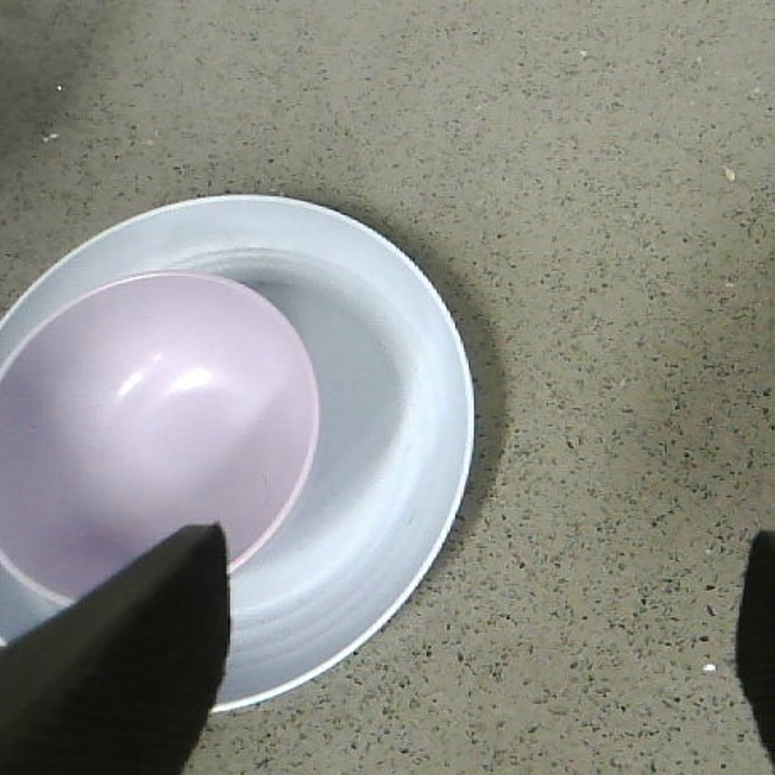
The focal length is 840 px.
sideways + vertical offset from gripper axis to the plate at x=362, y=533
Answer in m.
Left: 0.053 m, down: 0.116 m.
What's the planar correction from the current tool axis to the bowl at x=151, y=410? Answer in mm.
Left: 151 mm, down: 78 mm.
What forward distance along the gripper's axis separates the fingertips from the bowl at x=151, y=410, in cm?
~24.7 cm.
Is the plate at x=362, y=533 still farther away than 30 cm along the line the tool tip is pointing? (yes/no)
No.
